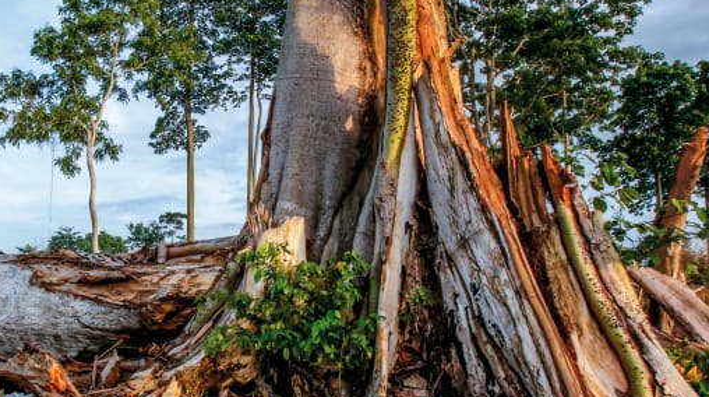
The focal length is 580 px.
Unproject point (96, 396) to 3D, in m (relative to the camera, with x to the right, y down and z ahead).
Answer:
(-1.81, 1.39, 3.88)

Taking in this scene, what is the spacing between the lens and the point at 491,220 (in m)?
3.90

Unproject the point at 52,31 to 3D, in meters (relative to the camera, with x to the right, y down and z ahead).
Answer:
(-9.51, -5.28, 16.50)

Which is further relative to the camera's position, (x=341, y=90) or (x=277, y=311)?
(x=341, y=90)

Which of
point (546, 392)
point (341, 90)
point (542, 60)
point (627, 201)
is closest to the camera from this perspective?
point (546, 392)

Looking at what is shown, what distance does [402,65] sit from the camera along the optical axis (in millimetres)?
4498

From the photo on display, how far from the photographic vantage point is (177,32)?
19.0 metres

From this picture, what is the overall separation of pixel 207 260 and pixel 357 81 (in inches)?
88.0

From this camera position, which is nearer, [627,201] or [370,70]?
[627,201]

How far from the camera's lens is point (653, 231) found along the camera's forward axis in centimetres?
429

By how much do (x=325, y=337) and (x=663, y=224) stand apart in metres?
2.87

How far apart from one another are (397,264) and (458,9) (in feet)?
62.2

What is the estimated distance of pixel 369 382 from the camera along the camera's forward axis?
12.3ft

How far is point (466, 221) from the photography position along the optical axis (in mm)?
3970

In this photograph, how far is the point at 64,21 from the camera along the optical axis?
16710 millimetres

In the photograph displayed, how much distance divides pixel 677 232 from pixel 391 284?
68.3 inches

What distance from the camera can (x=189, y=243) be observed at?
19.7 ft

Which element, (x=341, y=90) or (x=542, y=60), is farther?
(x=542, y=60)

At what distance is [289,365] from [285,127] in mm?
2078

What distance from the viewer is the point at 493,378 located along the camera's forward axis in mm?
3711

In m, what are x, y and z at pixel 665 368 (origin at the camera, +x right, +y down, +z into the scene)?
(1.71, 0.95, 3.89)

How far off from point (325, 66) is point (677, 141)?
65.1 ft

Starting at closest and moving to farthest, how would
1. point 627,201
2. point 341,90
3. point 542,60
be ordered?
point 627,201 < point 341,90 < point 542,60
